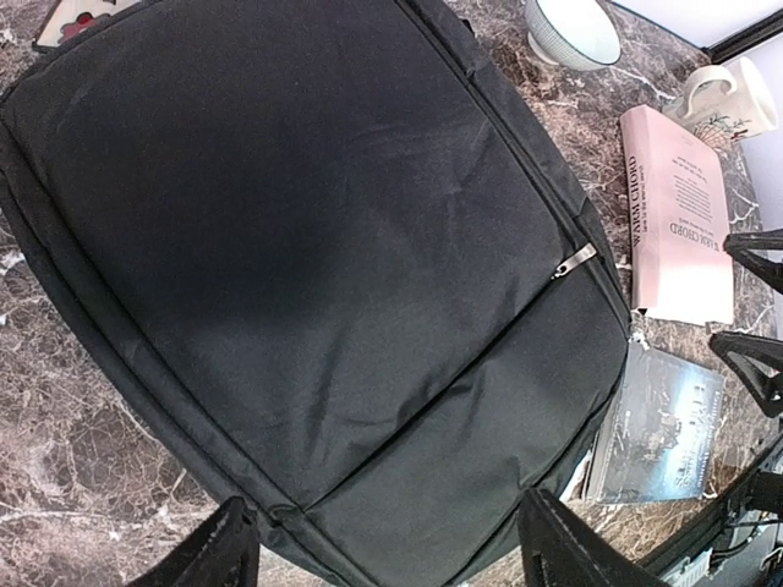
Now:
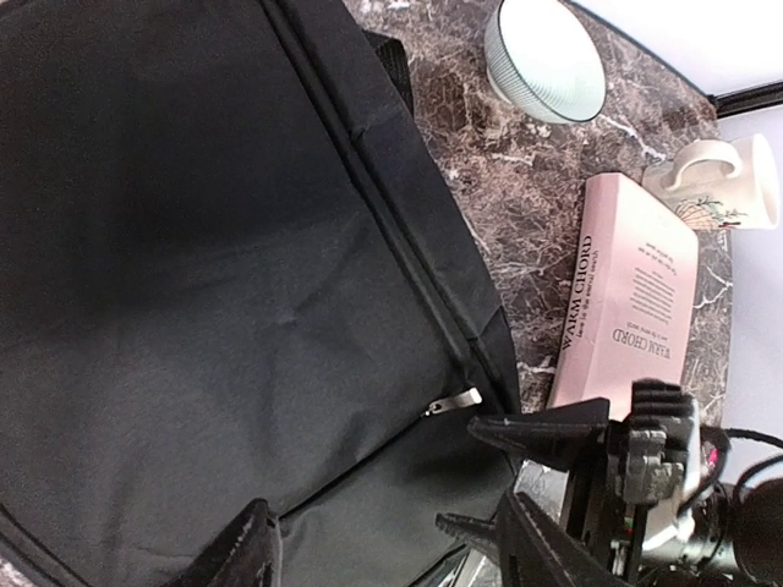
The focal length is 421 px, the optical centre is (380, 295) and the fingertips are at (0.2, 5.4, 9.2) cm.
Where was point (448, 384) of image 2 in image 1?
[566, 253]
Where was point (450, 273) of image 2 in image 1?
[550, 167]
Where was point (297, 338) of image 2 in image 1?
[466, 203]
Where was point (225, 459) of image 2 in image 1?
[425, 301]
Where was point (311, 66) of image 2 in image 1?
[430, 30]
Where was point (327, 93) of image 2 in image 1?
[444, 47]
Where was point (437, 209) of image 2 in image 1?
[531, 124]
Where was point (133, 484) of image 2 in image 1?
[346, 336]
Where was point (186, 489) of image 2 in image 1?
[394, 335]
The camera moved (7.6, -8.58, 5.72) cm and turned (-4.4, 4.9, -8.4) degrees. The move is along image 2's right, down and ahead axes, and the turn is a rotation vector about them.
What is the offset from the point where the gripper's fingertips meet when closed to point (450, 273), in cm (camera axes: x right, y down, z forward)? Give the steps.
Match in image 1: (550, 167)
Lens distortion: too large to triangulate
Depth by eye ~ 22.6 cm
Right of the camera = (x - centre x) * depth / focal length = (450 - 380) * 22.6 / 421 = 3.8 cm
Down from the camera = (y - centre y) * depth / focal length = (273 - 295) * 22.6 / 421 = -1.2 cm
From the fingertips = (right, down, depth) - fingertips = (3.8, -1.2, 22.6) - (0.2, 5.4, 9.2) = (3.6, -6.6, 13.4) cm
Would the fingertips close on that exact spot? no
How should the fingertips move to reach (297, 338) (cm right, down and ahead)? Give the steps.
Match in image 1: (466, 203)
Lens distortion: small
Without the rotation = (466, 203) rotated by (4.4, -4.9, 8.4) degrees = (445, 181)
Disparity in y = 181 - 338 = -157 px
Pixels from centre = 181 - 295 = -114 px
Depth = (focal length * move down - pixels from centre * move ahead) / disparity = (421 * (-8.58) - (-114) * 5.72) / (-157) = (-3612.18 - (-652.08)) / (-157) = -2960.1 / (-157) = 18.9 cm
Right of the camera = (x - centre x) * depth / focal length = (297 - 380) * 18.9 / 421 = -3.7 cm
Down from the camera = (y - centre y) * depth / focal length = (338 - 295) * 18.9 / 421 = 1.9 cm
From the fingertips = (right, down, depth) - fingertips = (-3.7, 1.9, 18.9) - (0.2, 5.4, 9.2) = (-3.9, -3.5, 9.7) cm
Would the fingertips close on that exact spot? no
